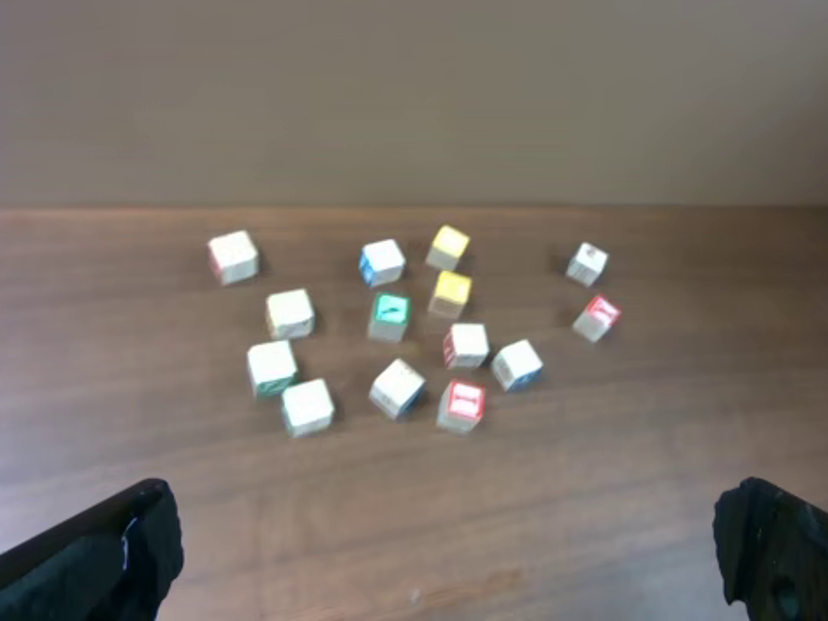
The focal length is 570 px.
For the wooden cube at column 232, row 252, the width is 3.7 centimeters.
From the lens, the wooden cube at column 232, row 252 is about 49.0 centimeters away.
